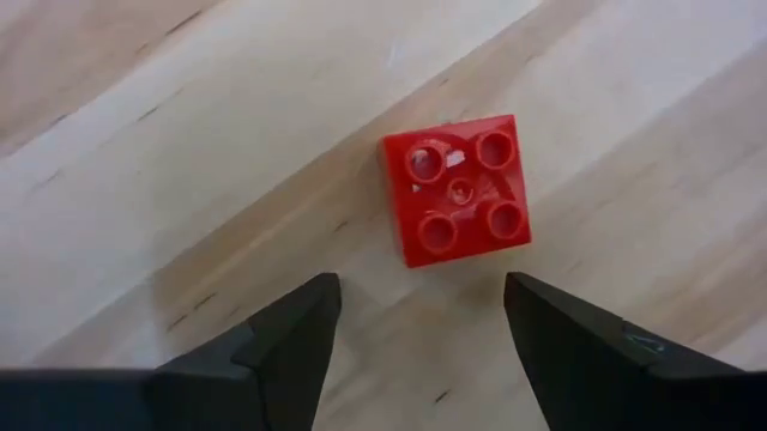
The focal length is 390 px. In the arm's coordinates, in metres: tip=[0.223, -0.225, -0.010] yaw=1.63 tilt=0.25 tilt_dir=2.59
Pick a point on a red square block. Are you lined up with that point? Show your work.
Red square block: pixel (459, 190)
Going straight down, the gripper lands at: (421, 284)
Error right in the image ≈ 0.005 m
Error up in the image ≈ 0.028 m
Image right, in the arm's axes = (cos(yaw), sin(yaw)) = (cos(1.63), sin(1.63)) = (-0.059, 0.998)
Image up, in the arm's axes = (-sin(yaw), cos(yaw)) = (-0.998, -0.059)
Move = error right × image right + error up × image up = 0.005 × (-0.059, 0.998) + 0.028 × (-0.998, -0.059) = (-0.028, 0.003) m
New position = tip + move = (0.223, -0.225) + (-0.028, 0.003) = (0.195, -0.222) m
Length of the move = √((-0.028)² + 0.003²) = 0.028 m
Lined up (within 0.02 m)? 0.028 ≥ 0.02, so no
